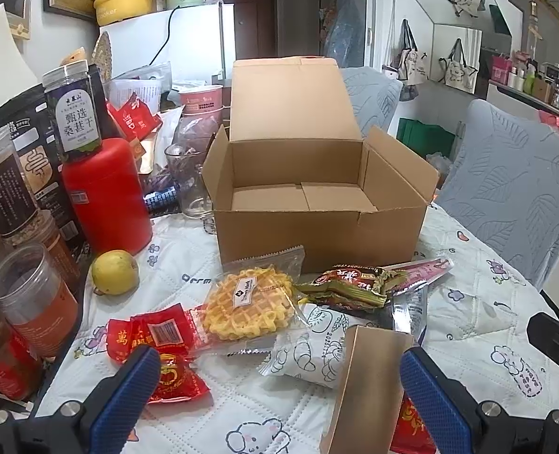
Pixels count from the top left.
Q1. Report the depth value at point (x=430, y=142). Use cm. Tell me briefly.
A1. Point (x=430, y=142) has a depth from the camera of 200.7 centimetres.

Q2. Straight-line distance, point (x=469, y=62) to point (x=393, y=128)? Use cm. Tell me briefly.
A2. Straight-line distance, point (x=469, y=62) to point (x=393, y=128): 105.2 centimetres.

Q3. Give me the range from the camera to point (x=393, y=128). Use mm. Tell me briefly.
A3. The distance from the camera to point (x=393, y=128) is 2132 millimetres.

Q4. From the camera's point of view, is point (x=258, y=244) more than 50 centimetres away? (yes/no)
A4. no

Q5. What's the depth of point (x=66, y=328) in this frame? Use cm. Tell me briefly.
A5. Seen from the camera, point (x=66, y=328) lies at a depth of 22.3 centimetres.

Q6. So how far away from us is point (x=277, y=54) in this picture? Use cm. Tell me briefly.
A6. From the viewpoint of this photo, point (x=277, y=54) is 337.8 centimetres away.

